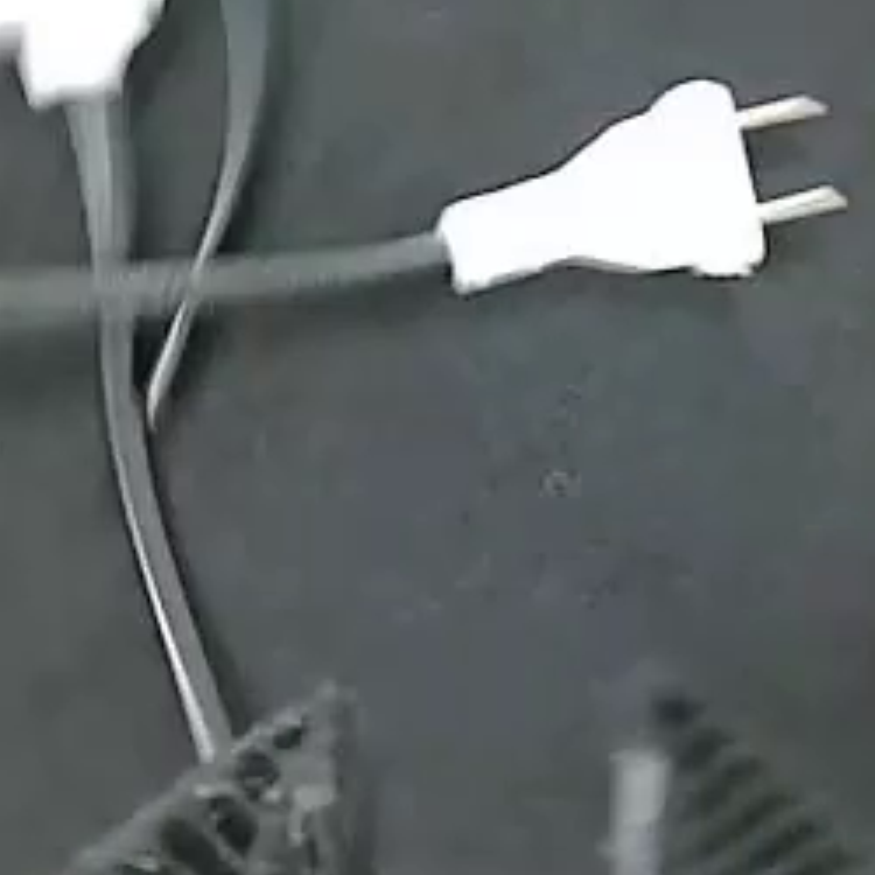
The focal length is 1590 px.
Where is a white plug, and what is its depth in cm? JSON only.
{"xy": [659, 194], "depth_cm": 21.9}
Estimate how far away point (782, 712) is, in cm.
22.9
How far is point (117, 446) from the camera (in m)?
0.205
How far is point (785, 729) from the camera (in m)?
0.229
